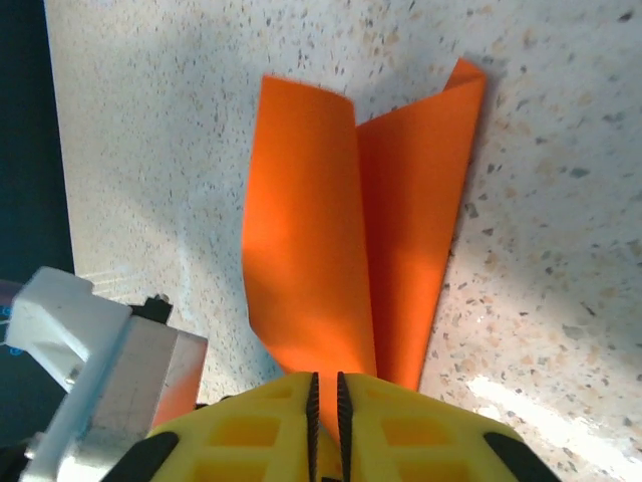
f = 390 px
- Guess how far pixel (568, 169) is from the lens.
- It's 9.3 centimeters away.
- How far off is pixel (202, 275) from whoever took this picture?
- I'd say 25.7 centimeters.
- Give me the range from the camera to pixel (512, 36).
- That's 9.8 centimeters.
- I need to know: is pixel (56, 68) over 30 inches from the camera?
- no
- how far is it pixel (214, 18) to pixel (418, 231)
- 16.1 centimeters or so.
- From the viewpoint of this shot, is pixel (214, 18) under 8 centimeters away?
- no
